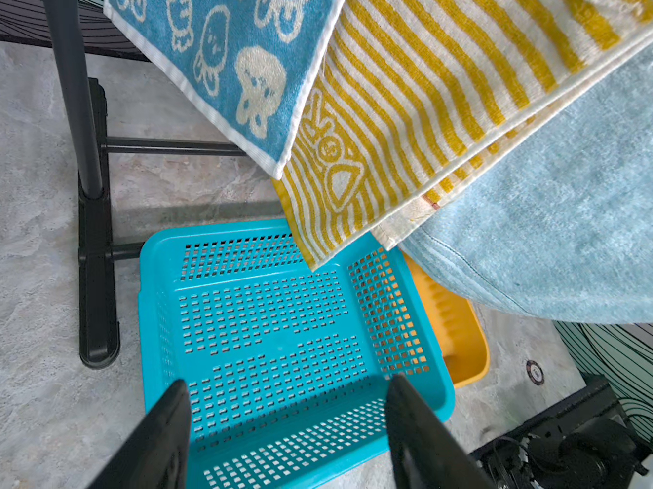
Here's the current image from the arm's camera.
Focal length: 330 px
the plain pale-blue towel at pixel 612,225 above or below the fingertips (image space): above
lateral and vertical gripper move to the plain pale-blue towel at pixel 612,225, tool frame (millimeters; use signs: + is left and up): -221, -28
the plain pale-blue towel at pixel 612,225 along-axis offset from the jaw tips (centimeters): 13.2
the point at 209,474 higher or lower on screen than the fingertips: lower
